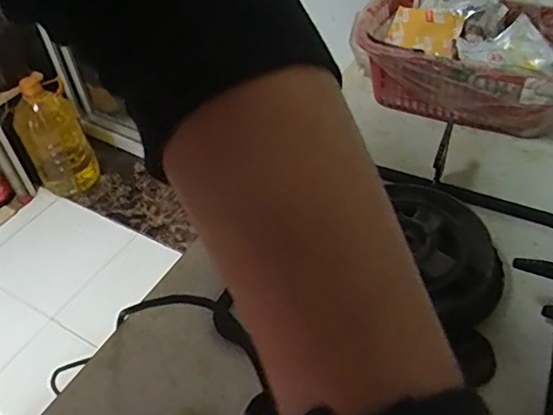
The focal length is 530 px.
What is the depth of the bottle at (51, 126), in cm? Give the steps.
Edge pixels: (23, 77), (83, 191)
Actual span ≈ 35.9 cm
Apparent span = √((83 - 23)² + (191 - 77)²) = 129 px
Depth = focal length × actual span / apparent span = 530 × 35.9 / 129 = 147.5 cm
